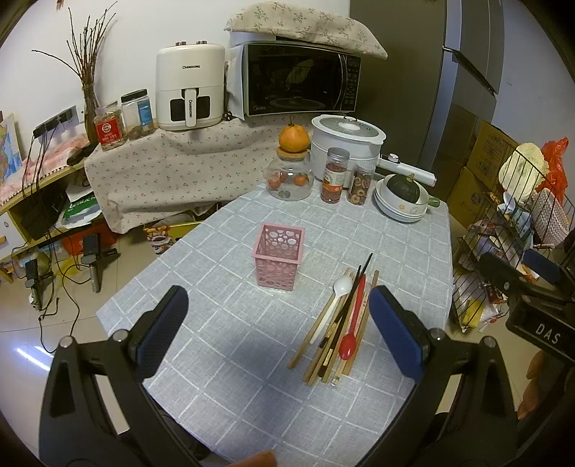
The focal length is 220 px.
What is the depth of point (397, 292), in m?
0.399
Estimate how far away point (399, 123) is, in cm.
76.4
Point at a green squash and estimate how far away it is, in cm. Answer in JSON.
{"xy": [404, 198], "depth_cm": 51.4}
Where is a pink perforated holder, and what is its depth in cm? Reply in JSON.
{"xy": [279, 259], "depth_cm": 33.6}
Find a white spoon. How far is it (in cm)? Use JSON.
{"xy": [340, 289], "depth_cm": 39.5}
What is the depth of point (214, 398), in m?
0.248
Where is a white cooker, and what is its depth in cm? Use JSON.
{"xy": [345, 144], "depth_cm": 54.8}
